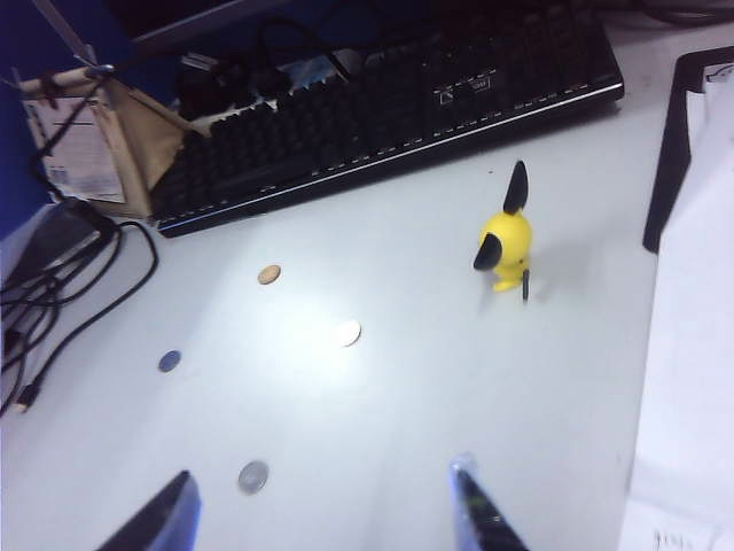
Prompt: In terms of depth, which comes first from the camera: the spot at (524, 419) or the spot at (297, 72)?
Response: the spot at (524, 419)

Prompt: How far from the camera would you say the doll at (507, 241) is?
Response: 11.4 inches

Prompt: From the camera's viewpoint, is the spot at (506, 445) closer in than the spot at (141, 356)? True or false?
Response: true

Prompt: Say how far the spot at (141, 356) is from the doll at (507, 241).
Response: 12.0 inches

Prompt: What's the depth of the spot at (341, 530) in this frame?
Response: 10.4 inches

Prompt: what depth is the spot at (123, 375) at
Response: 16.3 inches

